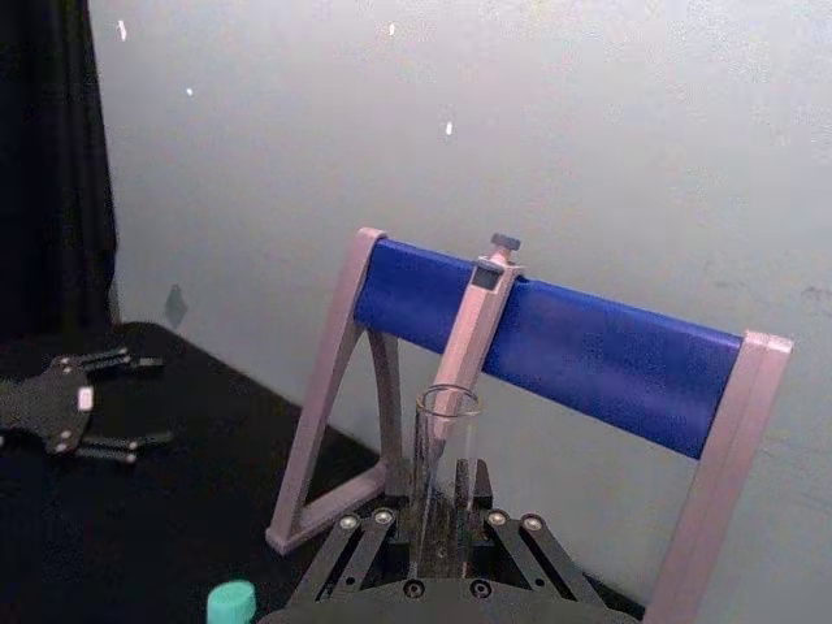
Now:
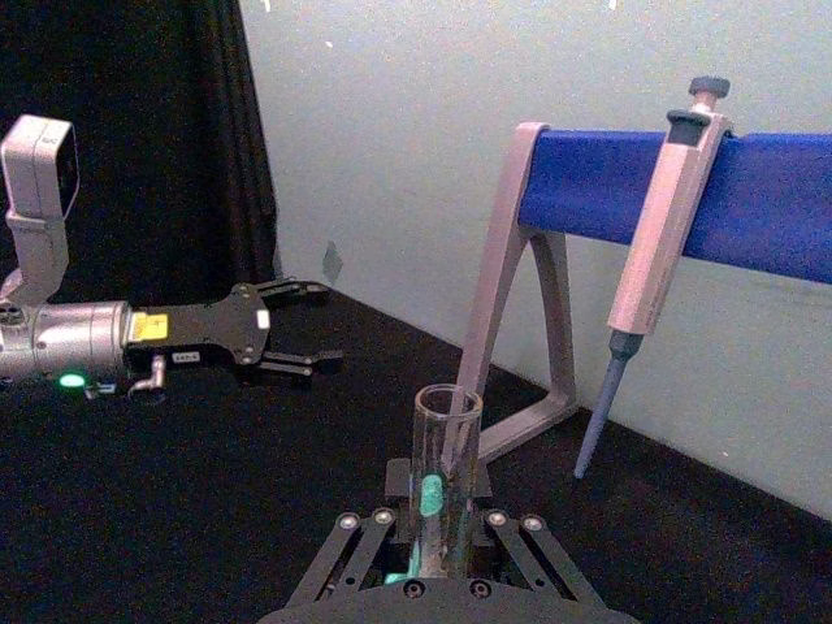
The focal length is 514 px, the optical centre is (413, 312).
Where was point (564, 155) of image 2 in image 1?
[396, 266]
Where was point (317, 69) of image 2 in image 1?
[174, 113]
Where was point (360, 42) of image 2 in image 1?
[222, 99]
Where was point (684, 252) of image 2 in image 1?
[483, 369]
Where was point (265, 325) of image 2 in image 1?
[87, 405]
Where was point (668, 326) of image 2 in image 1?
[481, 409]
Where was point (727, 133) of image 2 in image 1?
[519, 277]
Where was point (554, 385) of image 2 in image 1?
[383, 455]
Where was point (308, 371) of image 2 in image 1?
[133, 457]
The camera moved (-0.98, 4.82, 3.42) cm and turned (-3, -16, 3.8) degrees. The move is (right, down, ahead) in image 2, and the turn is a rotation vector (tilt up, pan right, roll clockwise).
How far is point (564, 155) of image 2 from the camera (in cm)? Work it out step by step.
Match in image 1: (396, 266)
Lens distortion: small
Without the rotation = (396, 266) rotated by (3, 16, -3.8) degrees = (538, 233)
Shift in y = 233 - 155 = 78 px
Pixels from centre = 233 - 312 = -79 px
Depth = (focal length * move down - pixels from centre * move ahead) / shift = (514 * 4.82 - (-79) * 3.42) / 78 = (2477.48 - (-270.18)) / 78 = 2747.66 / 78 = 35.2 cm
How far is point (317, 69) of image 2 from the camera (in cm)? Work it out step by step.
Match in image 1: (174, 113)
Lens distortion: small
Without the rotation = (174, 113) rotated by (3, 16, -3.8) degrees = (317, 111)
Shift in y = 111 - 69 = 42 px
Pixels from centre = 111 - 312 = -201 px
Depth = (focal length * move down - pixels from centre * move ahead) / shift = (514 * 4.82 - (-201) * 3.42) / 42 = (2477.48 - (-687.42)) / 42 = 3164.9 / 42 = 75.4 cm
